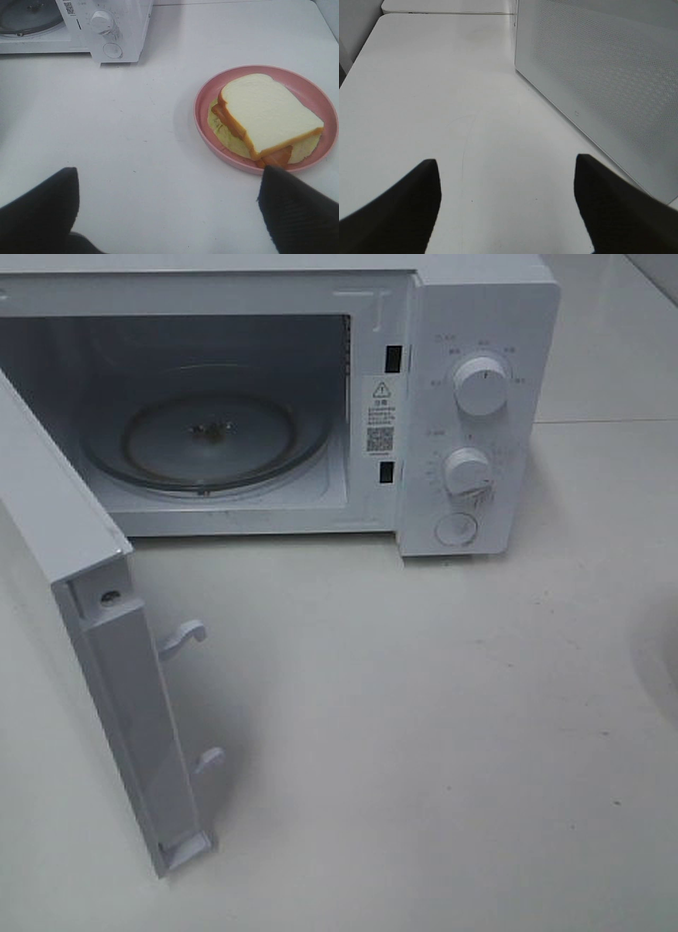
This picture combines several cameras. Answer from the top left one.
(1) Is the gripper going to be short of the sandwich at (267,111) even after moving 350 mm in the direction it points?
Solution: no
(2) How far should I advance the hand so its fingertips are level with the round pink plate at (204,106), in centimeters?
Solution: around 31.8 cm
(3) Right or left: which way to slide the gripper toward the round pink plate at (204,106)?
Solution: right
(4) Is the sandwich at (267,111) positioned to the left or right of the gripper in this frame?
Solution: right
